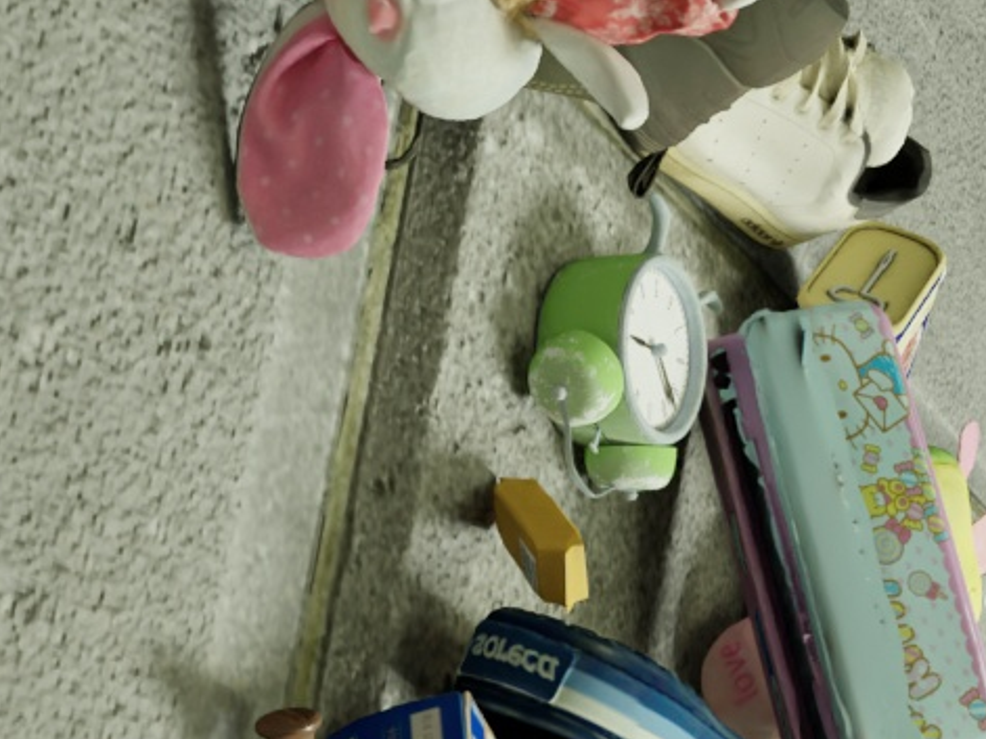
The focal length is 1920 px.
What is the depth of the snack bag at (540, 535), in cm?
71.9
